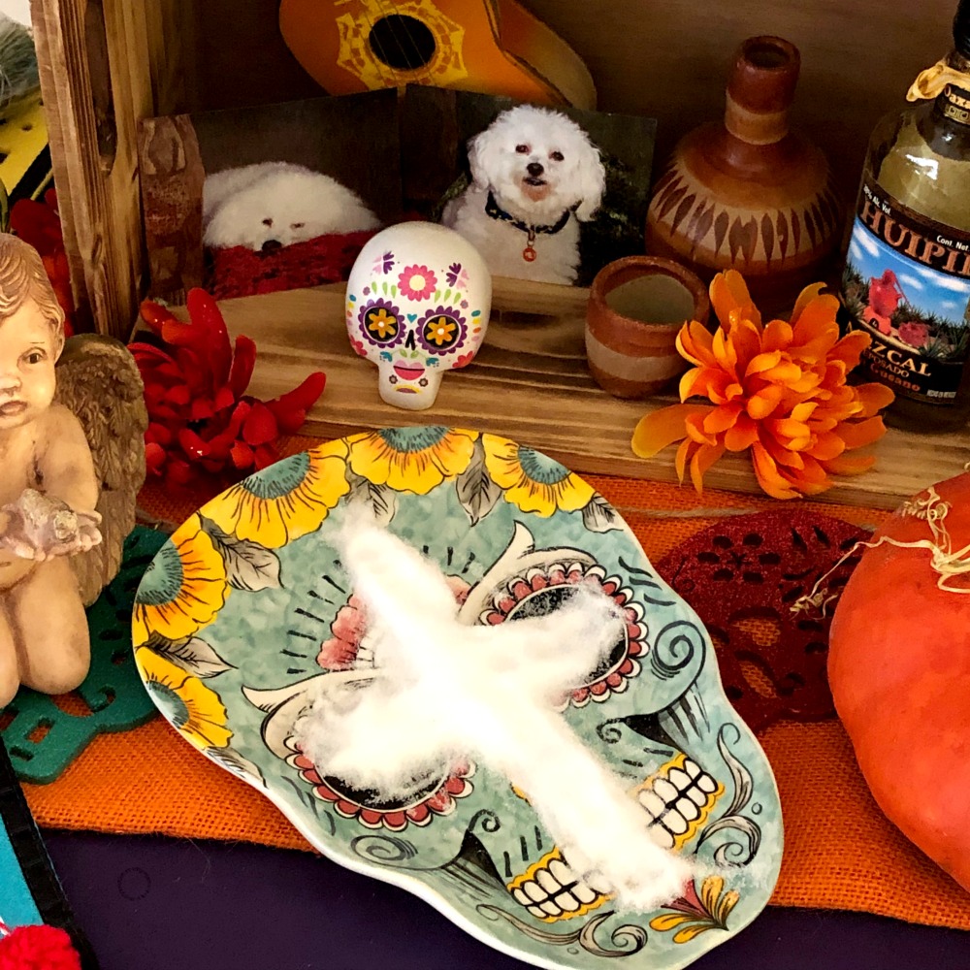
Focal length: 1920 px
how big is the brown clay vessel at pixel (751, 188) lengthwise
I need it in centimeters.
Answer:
14.2
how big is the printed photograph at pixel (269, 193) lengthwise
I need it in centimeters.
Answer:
14.0
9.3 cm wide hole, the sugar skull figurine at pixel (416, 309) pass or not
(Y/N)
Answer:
Y
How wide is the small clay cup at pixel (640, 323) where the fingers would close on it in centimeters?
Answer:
6.2
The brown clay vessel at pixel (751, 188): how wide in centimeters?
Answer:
9.3
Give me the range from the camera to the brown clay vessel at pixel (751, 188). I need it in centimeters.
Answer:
99.4
